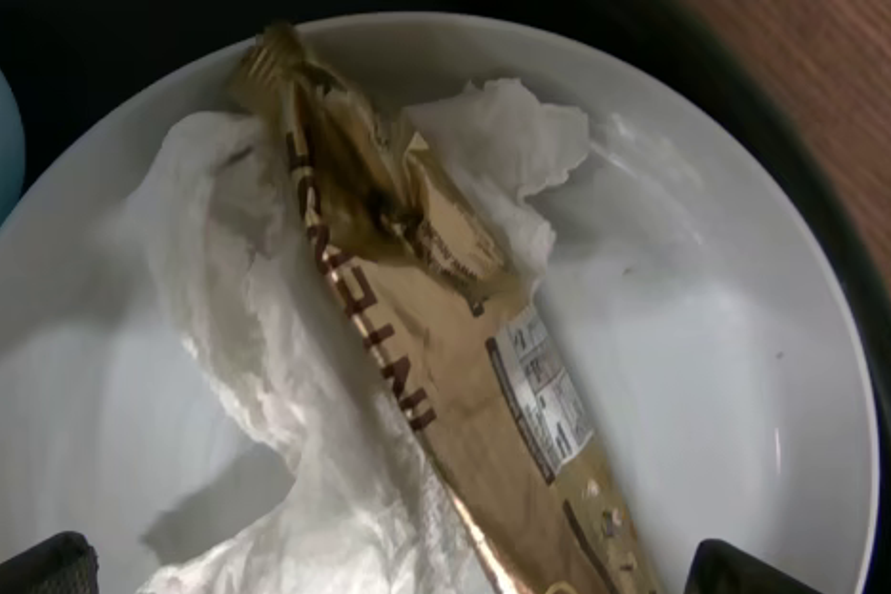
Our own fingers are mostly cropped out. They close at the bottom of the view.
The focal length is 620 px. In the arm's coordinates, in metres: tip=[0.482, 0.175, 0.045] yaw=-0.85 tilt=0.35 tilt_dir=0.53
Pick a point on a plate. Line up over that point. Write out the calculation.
Plate: pixel (84, 442)
Spot straight below the gripper: (380, 526)
Error right in the image ≈ -0.065 m
Error up in the image ≈ 0.009 m
Image right, in the arm's axes = (cos(yaw), sin(yaw)) = (cos(-0.85), sin(-0.85)) = (0.660, -0.751)
Image up, in the arm's axes = (-sin(yaw), cos(yaw)) = (0.751, 0.660)
Move = error right × image right + error up × image up = -0.065 × (0.660, -0.751) + 0.009 × (0.751, 0.660) = (-0.036, 0.055) m
New position = tip + move = (0.482, 0.175) + (-0.036, 0.055) = (0.446, 0.230) m
Length of the move = √((-0.036)² + 0.055²) = 0.066 m
Lined up before moving (within 0.02 m)? 0.066 ≥ 0.02, so no
